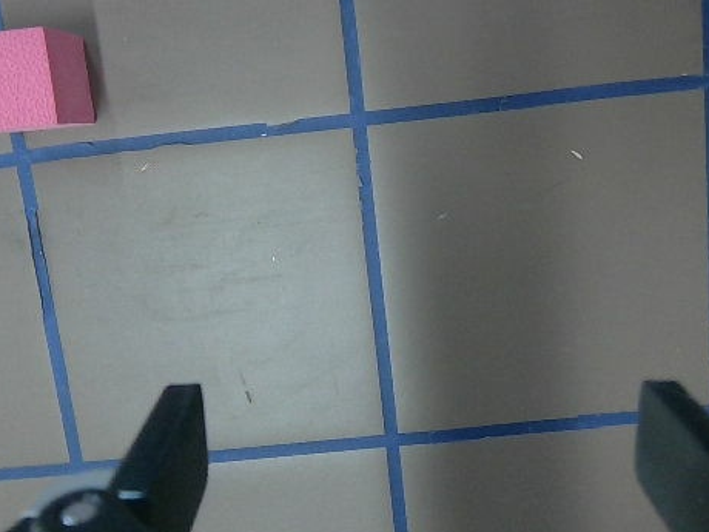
the pinkish-red block at pixel 22,79 left or right of hand:
left
camera range to the pinkish-red block at pixel 22,79:
17 inches
